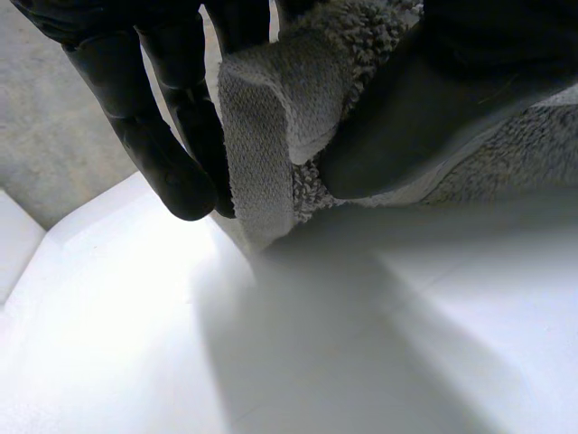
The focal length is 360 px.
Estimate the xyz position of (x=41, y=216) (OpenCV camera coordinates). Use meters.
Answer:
(-0.412, -0.006, 0.584)

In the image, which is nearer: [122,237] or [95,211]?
[122,237]

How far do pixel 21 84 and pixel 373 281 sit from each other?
598 mm

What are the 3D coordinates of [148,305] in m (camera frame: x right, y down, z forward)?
(-0.099, 0.060, 0.248)

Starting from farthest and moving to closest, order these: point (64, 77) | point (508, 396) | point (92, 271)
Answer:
point (64, 77)
point (92, 271)
point (508, 396)

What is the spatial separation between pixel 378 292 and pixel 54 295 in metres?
0.335

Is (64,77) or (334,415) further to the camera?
(64,77)

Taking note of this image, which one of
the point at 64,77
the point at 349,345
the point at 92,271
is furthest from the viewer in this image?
the point at 64,77

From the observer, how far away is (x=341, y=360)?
5.74 inches

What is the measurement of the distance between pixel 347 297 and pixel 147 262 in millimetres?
201

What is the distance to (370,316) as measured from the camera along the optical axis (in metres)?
0.156

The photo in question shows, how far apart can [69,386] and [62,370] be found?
0.024 meters

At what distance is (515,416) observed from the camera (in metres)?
0.109

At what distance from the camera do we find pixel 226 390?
158mm

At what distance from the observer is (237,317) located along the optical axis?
193 mm

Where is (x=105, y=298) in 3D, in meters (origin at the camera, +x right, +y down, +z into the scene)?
(-0.151, 0.064, 0.288)

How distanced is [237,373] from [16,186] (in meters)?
0.582

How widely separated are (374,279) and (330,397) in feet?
0.191

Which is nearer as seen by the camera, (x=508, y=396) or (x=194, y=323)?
(x=508, y=396)

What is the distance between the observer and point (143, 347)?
0.210m

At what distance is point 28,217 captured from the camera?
1.849ft

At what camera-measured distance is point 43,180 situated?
57.0cm

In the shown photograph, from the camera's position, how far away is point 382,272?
172 mm
